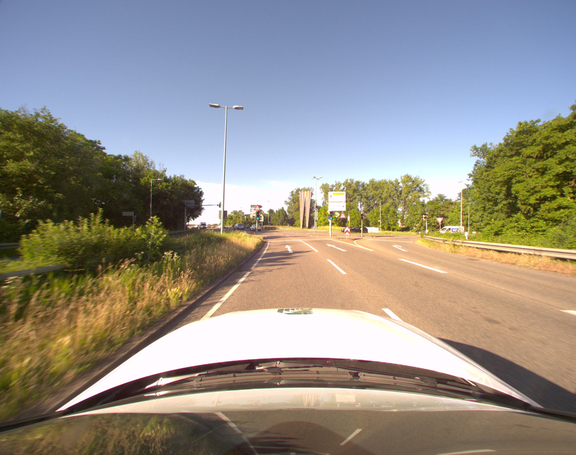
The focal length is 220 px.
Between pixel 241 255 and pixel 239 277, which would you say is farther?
pixel 241 255

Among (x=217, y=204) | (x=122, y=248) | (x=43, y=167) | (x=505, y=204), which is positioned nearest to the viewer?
(x=122, y=248)

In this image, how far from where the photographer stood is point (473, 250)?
1115 cm

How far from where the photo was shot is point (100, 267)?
4.58 meters

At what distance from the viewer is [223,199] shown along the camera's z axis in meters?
15.4

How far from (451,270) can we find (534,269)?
138 inches

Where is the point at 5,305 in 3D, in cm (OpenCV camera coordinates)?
(-389, 106, 292)

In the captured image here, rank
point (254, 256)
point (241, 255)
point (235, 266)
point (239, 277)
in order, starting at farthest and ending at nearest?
point (254, 256) > point (241, 255) > point (235, 266) > point (239, 277)

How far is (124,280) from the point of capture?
424 cm

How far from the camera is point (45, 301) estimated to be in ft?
10.3

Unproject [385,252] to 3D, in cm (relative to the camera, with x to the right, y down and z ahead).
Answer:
(523, 146, 1207)

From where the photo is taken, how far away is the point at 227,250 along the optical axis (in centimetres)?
931

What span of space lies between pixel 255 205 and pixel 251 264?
18388 millimetres

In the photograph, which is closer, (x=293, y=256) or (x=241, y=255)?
(x=241, y=255)

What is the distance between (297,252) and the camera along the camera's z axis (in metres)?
12.5

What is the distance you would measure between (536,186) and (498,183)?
2203 mm

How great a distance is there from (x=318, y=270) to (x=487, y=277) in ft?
16.6

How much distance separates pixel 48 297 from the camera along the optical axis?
315 cm

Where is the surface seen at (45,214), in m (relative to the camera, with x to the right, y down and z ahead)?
(-17.04, -0.81, 14.88)

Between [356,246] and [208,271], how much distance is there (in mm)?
11601

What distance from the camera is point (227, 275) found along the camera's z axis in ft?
22.0

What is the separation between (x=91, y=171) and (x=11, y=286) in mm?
20846

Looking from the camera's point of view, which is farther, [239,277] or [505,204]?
[505,204]
